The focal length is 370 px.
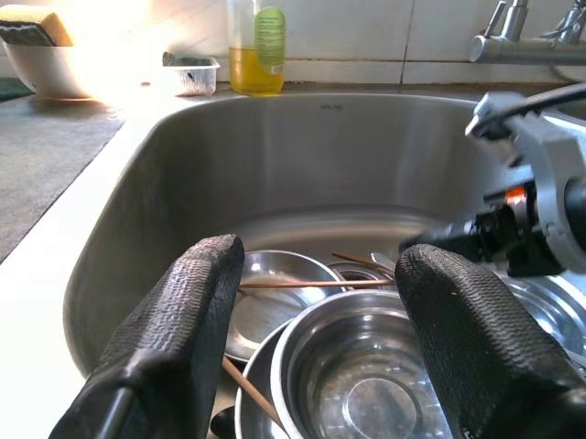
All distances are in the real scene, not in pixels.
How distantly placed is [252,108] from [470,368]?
17.43 inches

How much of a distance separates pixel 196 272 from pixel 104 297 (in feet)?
0.396

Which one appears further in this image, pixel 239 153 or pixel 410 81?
pixel 410 81

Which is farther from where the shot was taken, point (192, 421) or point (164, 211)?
point (164, 211)

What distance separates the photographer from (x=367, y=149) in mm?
524

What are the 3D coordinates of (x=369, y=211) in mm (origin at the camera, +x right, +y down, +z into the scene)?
(110, -9, 558)

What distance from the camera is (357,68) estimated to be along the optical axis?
1.778 feet

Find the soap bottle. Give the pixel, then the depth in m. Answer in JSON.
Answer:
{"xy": [257, 46], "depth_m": 0.442}

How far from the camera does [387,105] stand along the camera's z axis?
0.506 meters

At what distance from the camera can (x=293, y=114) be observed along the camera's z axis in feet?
1.609

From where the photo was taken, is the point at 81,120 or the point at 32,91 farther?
the point at 32,91

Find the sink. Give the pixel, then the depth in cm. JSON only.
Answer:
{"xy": [366, 137], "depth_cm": 51.7}

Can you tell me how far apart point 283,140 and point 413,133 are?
7.08 inches

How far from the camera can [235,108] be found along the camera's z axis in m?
0.457

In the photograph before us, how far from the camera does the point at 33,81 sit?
1.275 ft

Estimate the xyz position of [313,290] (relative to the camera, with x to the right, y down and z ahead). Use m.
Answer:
(0.021, 0.083, 0.429)

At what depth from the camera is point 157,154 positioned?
1.084ft

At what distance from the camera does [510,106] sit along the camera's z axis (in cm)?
22.3

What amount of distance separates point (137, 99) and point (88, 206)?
0.273 meters
